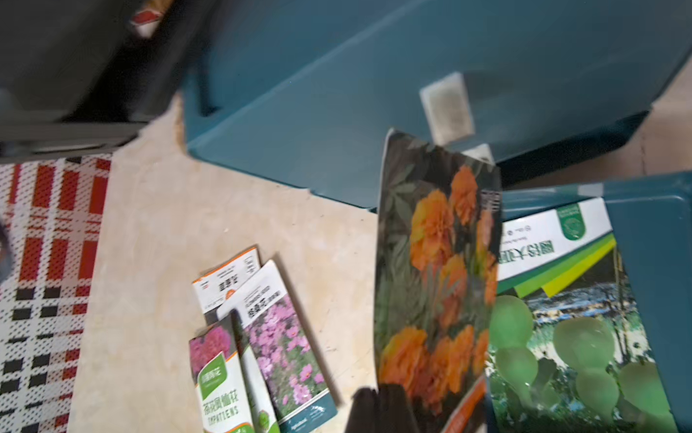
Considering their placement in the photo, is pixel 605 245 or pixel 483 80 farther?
pixel 605 245

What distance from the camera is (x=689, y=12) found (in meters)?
0.11

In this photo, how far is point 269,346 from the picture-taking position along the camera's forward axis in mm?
388

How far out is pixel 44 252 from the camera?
24.04 inches

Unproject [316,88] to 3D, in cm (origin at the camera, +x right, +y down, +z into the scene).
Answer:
(-0.9, -4.0, 11.2)

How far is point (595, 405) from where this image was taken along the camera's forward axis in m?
0.22

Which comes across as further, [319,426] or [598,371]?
[319,426]

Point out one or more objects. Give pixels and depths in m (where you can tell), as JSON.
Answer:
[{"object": "green gourd bag", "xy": [579, 344], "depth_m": 0.232}, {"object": "orange-flowered bag", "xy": [438, 292]}]

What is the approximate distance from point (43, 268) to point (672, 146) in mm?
860

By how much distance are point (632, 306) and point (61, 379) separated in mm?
864

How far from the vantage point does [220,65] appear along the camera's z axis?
127mm

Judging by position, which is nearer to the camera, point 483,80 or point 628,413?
point 483,80

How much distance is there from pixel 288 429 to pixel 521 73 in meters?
0.38

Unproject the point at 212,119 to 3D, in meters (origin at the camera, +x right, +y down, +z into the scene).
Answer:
(-0.048, -0.033, 0.125)

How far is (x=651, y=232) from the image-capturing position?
8.59 inches

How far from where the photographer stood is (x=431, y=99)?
0.12 meters

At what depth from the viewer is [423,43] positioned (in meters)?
0.10

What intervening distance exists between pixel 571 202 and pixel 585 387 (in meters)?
0.13
